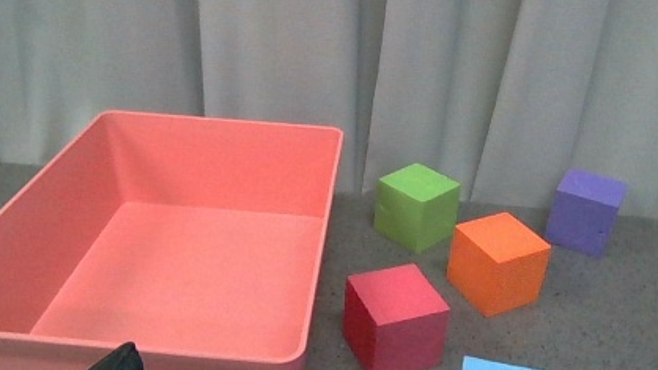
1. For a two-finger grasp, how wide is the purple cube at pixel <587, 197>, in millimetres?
~61 millimetres
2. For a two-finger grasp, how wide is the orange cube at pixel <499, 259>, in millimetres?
~96 millimetres
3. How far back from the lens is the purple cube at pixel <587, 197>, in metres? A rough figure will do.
~0.63 metres
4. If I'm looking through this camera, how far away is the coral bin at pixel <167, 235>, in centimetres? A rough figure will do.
~64 centimetres
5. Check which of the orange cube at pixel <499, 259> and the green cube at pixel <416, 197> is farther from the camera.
the green cube
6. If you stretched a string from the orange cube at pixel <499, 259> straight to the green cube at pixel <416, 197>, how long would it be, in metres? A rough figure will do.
~0.12 metres
